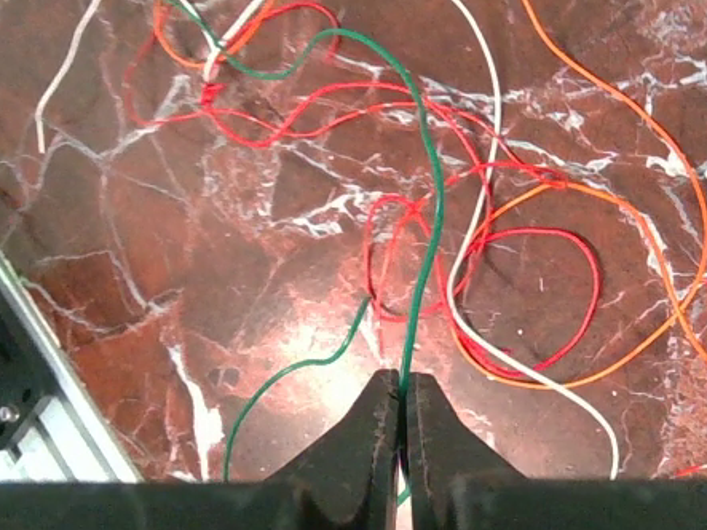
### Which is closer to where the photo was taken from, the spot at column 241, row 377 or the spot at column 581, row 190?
the spot at column 581, row 190

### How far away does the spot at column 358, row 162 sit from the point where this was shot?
roughly 32.2 centimeters

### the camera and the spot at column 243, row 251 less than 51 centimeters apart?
yes

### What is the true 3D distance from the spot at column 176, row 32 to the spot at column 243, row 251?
roughly 13.9 centimeters

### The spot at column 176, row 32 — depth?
roughly 38.5 centimeters

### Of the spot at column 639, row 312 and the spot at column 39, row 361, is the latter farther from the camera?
yes

